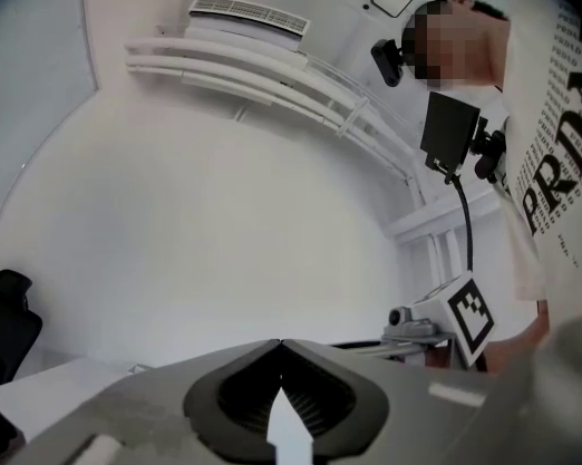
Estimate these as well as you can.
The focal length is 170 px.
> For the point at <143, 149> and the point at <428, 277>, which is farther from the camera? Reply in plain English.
Of the point at <143, 149> and the point at <428, 277>, the one sitting further away is the point at <428, 277>.
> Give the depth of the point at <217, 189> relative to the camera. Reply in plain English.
From the lens, the point at <217, 189> is about 1.05 meters away.
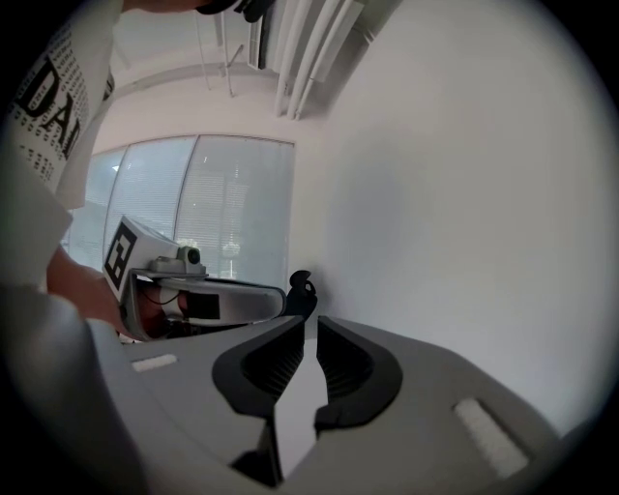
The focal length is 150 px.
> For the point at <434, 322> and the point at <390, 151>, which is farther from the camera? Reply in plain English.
Of the point at <434, 322> and the point at <390, 151>, the one sitting further away is the point at <390, 151>.
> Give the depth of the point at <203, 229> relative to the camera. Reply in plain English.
From the lens, the point at <203, 229> is about 1.17 meters away.
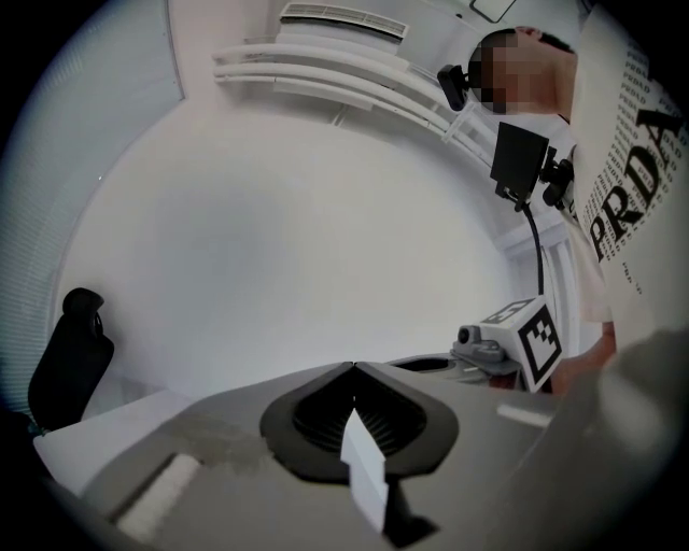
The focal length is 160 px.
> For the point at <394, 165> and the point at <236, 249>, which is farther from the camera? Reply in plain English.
Of the point at <394, 165> and the point at <236, 249>, the one sitting further away is the point at <394, 165>.
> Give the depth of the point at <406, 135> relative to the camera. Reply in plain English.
From the lens, the point at <406, 135> is about 1.26 meters away.
